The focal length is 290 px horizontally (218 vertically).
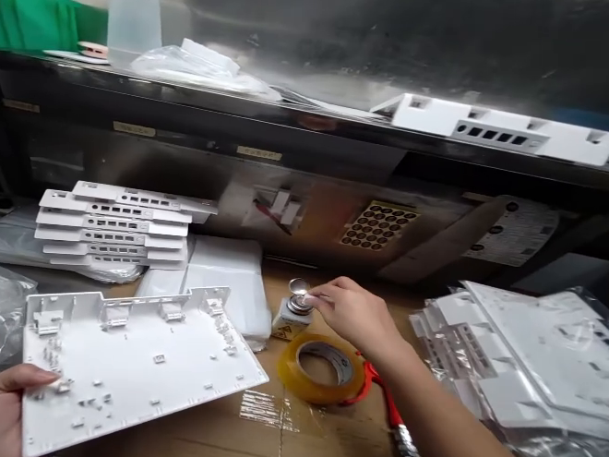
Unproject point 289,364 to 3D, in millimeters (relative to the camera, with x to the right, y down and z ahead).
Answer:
(-19, 249, 383)

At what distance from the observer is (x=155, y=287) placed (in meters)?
0.418

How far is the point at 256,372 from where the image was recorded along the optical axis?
0.304 metres

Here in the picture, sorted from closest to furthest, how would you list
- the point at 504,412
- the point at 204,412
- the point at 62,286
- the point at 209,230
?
1. the point at 204,412
2. the point at 504,412
3. the point at 62,286
4. the point at 209,230

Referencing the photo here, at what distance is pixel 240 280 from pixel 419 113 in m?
0.382

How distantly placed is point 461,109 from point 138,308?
453 mm

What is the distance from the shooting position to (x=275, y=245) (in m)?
0.654

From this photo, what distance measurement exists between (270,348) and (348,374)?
0.393ft

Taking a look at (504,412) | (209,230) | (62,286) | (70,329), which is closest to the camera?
(70,329)

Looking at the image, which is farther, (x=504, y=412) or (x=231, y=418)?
(x=504, y=412)

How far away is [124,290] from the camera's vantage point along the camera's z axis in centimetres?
43.8

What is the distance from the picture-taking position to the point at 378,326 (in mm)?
338

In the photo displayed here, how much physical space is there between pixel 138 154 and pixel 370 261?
0.617 metres

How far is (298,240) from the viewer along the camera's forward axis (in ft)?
2.127

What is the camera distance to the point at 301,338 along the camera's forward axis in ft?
1.451

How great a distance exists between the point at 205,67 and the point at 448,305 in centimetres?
56.2

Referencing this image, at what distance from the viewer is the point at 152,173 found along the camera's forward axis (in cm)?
61.5

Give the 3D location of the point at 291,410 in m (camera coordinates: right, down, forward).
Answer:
(-0.013, 0.323, 0.363)

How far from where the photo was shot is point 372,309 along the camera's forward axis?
0.359 metres

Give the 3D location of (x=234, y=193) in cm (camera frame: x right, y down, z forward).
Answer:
(-15.3, -10.3, 63.6)

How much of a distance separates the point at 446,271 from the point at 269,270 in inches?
14.89

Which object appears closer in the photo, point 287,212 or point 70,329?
point 70,329

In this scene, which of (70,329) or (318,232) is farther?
(318,232)
